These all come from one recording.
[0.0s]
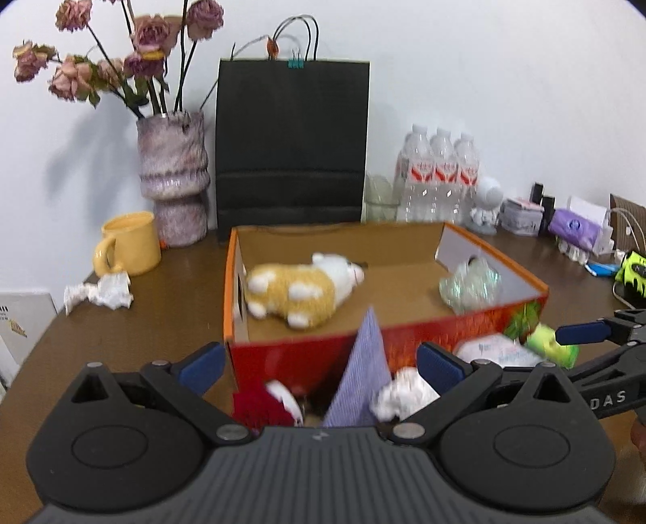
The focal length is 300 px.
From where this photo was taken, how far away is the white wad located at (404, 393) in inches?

Around 8.3 inches

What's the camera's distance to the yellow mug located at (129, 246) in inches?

Around 15.3 inches

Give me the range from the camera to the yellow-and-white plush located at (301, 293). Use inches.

Around 11.4 inches

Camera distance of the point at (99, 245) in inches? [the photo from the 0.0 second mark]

Around 13.7 inches

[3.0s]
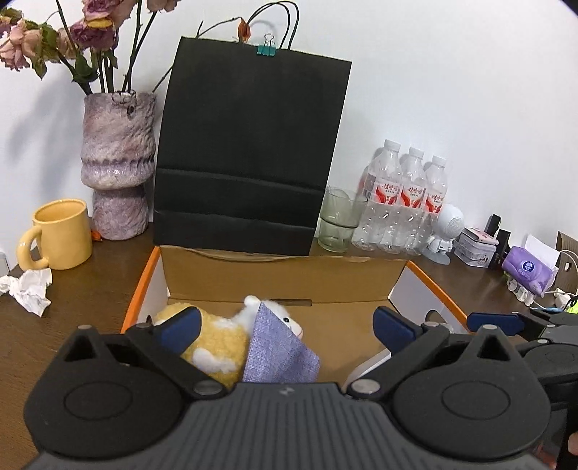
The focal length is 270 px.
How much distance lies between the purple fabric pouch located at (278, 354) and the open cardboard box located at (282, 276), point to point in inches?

Around 5.1 inches

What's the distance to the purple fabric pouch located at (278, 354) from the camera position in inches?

Around 8.0 inches

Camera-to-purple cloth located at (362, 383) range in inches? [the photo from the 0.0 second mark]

Around 6.5 inches

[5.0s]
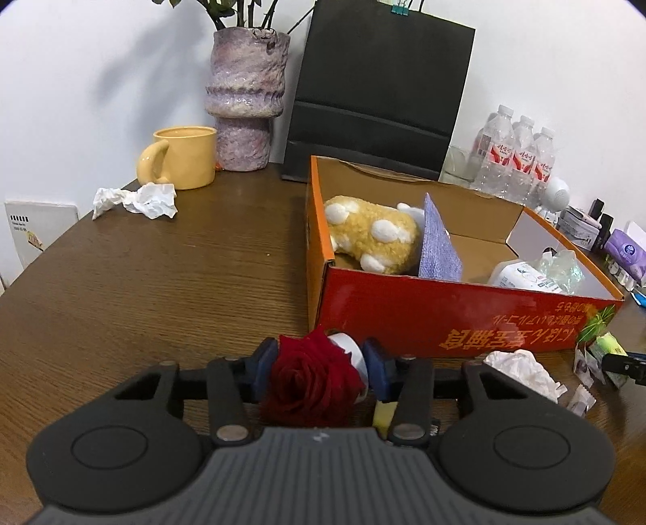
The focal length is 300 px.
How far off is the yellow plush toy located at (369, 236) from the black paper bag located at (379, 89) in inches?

Around 11.3 inches

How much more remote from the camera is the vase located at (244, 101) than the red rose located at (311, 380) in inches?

Around 10.6 inches

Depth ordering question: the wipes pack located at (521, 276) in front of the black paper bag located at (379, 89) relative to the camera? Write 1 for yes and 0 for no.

1

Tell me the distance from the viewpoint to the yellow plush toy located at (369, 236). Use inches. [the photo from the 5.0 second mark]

Around 9.9 inches

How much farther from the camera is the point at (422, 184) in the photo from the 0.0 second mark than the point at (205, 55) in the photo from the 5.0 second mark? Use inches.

6.1 inches

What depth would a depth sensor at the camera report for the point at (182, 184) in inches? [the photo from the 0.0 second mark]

Around 17.9 inches

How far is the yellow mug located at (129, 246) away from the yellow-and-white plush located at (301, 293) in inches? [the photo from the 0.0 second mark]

Around 11.6 inches

